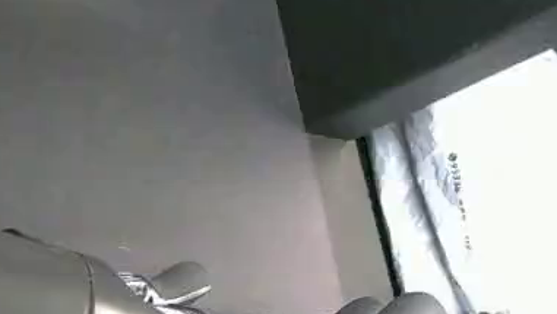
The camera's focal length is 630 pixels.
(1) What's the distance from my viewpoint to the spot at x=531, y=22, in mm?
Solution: 237 millimeters.
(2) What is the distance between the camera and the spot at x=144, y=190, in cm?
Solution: 22.1 centimeters.
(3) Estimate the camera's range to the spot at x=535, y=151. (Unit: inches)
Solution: 15.7 inches.
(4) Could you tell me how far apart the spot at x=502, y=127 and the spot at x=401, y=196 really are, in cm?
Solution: 7.9 centimeters.
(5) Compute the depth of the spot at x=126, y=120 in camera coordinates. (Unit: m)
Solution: 0.227 meters.
